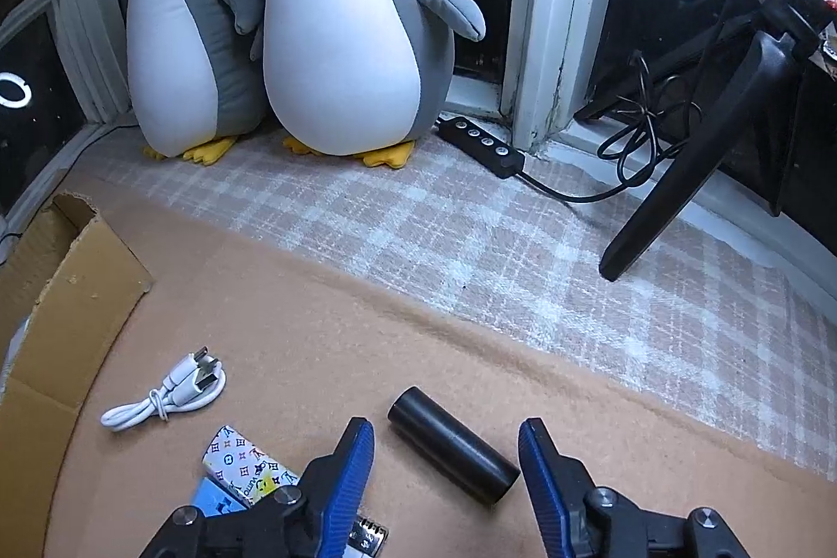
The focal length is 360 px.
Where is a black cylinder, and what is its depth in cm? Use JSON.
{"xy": [467, 459], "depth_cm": 12.0}
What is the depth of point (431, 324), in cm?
16.1
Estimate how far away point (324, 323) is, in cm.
16.1
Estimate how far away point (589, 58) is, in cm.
17.7
